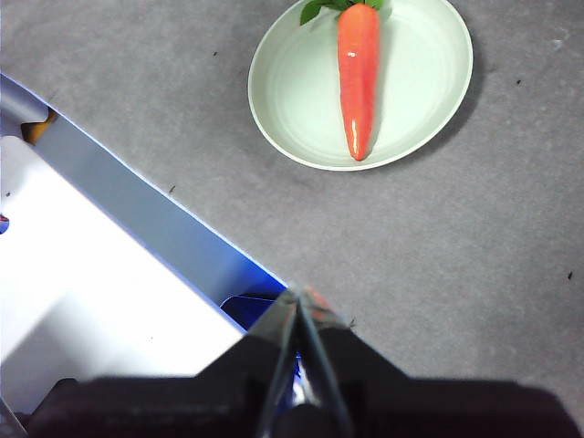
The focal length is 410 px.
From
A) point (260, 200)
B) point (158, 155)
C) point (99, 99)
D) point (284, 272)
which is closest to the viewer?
point (284, 272)

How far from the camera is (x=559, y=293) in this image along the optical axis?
0.29 m

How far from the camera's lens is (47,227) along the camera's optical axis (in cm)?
42.7

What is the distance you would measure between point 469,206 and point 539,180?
0.180 ft

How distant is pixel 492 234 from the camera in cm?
31.6

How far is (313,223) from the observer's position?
35.8cm

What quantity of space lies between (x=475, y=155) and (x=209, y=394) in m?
0.33

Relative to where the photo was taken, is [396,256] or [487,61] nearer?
[396,256]

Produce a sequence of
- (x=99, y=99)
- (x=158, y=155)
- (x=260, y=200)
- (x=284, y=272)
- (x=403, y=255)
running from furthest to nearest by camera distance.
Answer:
(x=99, y=99)
(x=158, y=155)
(x=260, y=200)
(x=284, y=272)
(x=403, y=255)

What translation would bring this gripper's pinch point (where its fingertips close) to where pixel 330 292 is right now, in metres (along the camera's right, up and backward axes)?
(0.026, -0.035, -0.203)

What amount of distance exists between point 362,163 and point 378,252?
0.08 m

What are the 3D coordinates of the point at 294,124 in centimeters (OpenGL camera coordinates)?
(-0.5, 8.8, -38.8)

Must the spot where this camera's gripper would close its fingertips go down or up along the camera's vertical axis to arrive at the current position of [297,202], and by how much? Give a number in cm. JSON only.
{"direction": "up", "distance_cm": 4.0}

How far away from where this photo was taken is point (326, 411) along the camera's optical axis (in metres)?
0.07

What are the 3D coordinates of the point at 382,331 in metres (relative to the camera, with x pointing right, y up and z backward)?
(0.064, -0.088, -0.317)

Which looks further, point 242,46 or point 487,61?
point 242,46

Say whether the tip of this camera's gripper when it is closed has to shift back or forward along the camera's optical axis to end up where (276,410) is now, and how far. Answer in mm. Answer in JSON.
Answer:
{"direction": "back", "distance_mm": 47}

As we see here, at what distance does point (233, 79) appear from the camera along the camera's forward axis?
426mm

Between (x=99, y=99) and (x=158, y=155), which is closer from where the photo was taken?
(x=158, y=155)

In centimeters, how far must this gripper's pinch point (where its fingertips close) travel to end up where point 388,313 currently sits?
20.5

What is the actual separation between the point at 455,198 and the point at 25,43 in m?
0.56

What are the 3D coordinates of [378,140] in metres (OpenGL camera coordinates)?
(0.069, 0.068, -0.362)

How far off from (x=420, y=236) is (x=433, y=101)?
12.0 centimetres

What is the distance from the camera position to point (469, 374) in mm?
294

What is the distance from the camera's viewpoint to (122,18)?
0.49 meters

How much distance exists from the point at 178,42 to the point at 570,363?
47.0cm

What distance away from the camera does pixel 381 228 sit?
341 millimetres
